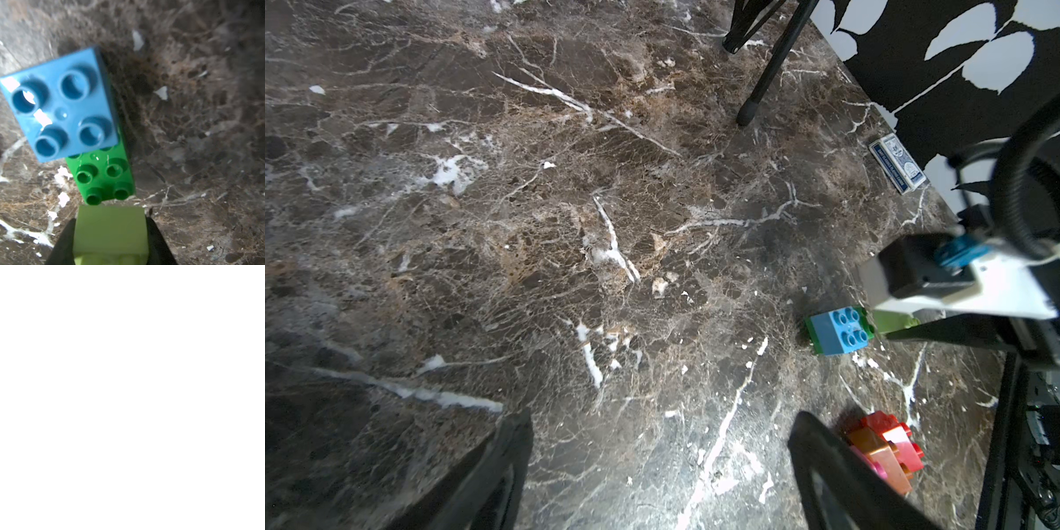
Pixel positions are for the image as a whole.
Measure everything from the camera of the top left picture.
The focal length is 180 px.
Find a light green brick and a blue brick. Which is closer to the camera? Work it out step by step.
Light green brick: at (110, 228), depth ≈ 8.1 cm
Blue brick: at (61, 105), depth ≈ 5.8 cm
Depths: 5.8 < 8.1
Closer: blue brick
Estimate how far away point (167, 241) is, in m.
0.16
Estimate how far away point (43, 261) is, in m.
0.17
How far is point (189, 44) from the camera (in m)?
0.09
